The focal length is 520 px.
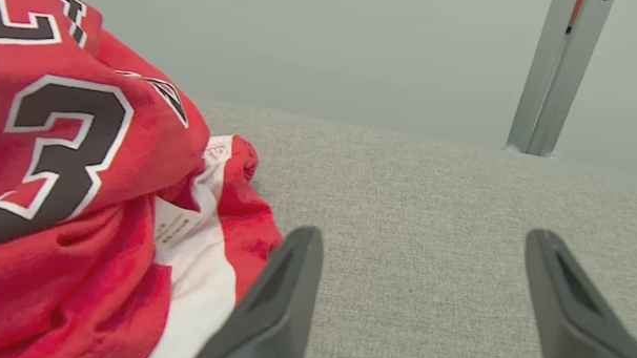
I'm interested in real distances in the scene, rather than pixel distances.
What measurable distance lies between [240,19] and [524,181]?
474 mm

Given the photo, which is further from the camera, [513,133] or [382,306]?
[513,133]

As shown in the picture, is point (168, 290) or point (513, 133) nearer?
point (168, 290)

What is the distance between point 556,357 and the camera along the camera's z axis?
7.7cm

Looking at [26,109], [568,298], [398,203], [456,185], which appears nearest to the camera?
[568,298]

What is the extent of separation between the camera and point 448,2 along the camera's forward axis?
658 millimetres

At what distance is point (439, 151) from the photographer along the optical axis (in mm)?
420

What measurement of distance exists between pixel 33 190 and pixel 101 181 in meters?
0.022

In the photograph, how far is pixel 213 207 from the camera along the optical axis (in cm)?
28.0

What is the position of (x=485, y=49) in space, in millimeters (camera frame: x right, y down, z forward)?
(223, -174, 677)

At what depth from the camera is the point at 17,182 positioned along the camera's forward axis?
20.5 cm

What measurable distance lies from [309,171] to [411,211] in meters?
0.078

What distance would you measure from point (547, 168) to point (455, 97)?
0.317 metres

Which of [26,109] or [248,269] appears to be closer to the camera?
[26,109]

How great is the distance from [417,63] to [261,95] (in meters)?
0.228

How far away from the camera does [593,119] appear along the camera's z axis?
27.32 inches

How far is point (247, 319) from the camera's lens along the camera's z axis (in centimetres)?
8.2

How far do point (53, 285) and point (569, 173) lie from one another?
0.384 m

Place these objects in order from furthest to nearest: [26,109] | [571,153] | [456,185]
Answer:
[571,153] → [456,185] → [26,109]

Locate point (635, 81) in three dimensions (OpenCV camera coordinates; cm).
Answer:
(43.5, -13.8, 65.6)

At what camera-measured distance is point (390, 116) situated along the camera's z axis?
29.47 inches

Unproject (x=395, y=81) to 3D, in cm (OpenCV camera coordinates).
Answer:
(10.9, -13.6, 72.3)

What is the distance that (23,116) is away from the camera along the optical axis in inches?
7.85
